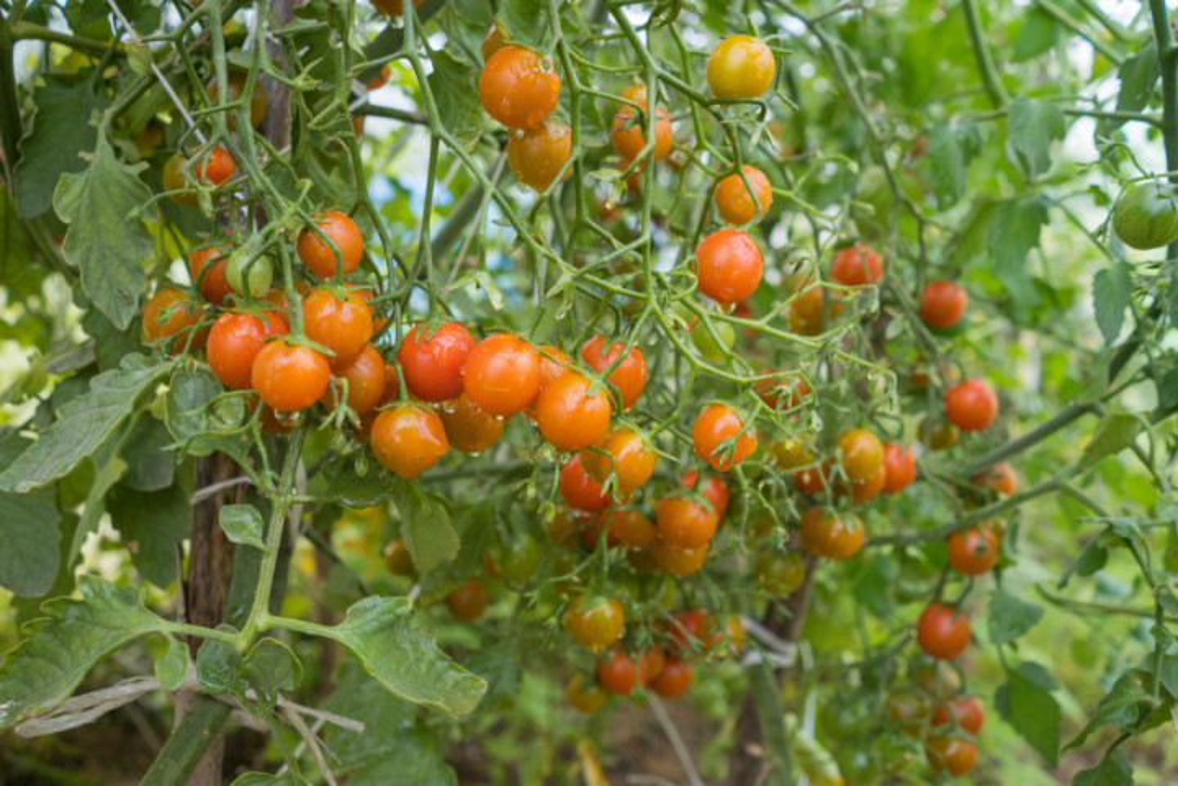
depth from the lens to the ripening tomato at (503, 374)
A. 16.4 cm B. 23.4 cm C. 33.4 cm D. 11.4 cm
C.
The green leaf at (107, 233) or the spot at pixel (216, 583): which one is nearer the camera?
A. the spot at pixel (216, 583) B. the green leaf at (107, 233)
B.
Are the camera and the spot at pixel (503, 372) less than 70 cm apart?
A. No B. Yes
B.
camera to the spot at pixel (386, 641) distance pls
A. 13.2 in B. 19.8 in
A.
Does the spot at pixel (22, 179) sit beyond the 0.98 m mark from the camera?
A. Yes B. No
B.
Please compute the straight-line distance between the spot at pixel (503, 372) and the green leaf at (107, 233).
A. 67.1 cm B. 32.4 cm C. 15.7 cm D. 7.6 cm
C.
